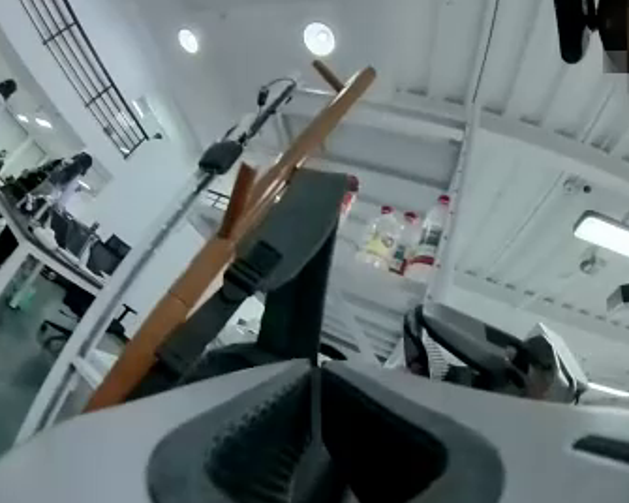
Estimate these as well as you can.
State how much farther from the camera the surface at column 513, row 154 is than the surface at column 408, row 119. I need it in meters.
approximately 0.91 m

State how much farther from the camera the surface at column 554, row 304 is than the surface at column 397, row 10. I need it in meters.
approximately 1.54 m

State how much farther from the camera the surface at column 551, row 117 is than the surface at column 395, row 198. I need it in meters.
approximately 0.29 m

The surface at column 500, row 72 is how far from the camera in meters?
approximately 1.22 m

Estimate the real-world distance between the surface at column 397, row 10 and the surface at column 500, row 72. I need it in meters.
approximately 0.67 m

